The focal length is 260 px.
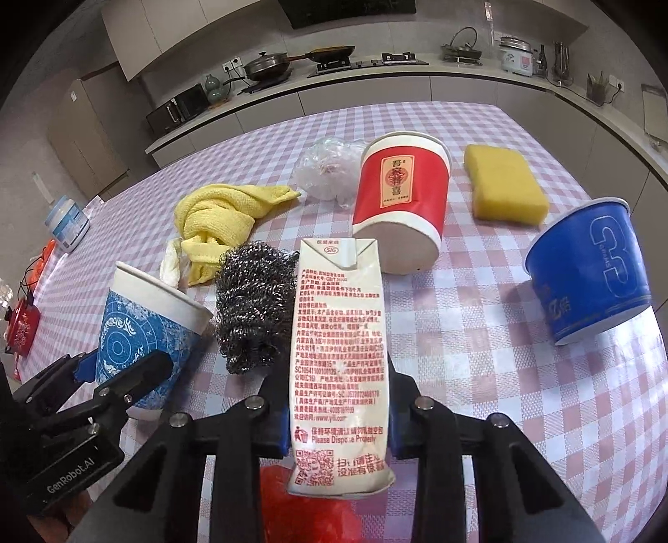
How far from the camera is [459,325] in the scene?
0.14 m

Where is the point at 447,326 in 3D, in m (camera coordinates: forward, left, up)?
(0.137, -0.064, -0.022)

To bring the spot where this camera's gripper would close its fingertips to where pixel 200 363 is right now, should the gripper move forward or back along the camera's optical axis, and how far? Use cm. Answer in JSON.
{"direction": "forward", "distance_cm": 3.0}

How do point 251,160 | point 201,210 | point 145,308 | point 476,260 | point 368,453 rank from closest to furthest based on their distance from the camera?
point 368,453
point 145,308
point 476,260
point 201,210
point 251,160

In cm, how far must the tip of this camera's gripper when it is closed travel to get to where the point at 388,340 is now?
3.2

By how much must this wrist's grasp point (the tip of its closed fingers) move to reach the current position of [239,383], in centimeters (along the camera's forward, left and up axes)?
(1.5, 6.1, -2.3)

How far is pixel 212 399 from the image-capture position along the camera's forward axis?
14.1 cm

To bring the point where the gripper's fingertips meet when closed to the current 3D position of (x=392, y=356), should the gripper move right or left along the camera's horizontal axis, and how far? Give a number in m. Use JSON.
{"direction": "right", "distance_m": 0.030}

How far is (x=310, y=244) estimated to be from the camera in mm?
114

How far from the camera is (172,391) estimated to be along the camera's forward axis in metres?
0.15

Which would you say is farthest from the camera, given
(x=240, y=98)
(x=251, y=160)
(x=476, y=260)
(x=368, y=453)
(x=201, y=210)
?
(x=240, y=98)

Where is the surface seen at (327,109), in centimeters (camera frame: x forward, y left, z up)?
(126.1, 5.6, 106.0)

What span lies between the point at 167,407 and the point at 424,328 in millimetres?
184

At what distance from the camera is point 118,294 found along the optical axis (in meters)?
0.10

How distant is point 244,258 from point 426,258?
0.337 feet

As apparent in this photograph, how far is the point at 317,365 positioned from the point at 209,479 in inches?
4.65

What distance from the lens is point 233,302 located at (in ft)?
0.41

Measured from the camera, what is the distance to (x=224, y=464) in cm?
4.9

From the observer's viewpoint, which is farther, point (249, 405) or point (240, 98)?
point (240, 98)

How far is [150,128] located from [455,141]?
8.183 ft

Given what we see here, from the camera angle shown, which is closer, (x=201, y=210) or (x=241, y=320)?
(x=241, y=320)

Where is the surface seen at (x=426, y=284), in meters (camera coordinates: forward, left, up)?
(0.156, -0.057, 0.002)

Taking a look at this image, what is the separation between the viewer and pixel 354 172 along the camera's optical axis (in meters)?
0.19

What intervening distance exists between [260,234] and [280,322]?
125 millimetres

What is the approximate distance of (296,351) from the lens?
87mm

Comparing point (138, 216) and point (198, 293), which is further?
point (138, 216)

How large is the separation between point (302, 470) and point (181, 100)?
7.255 ft
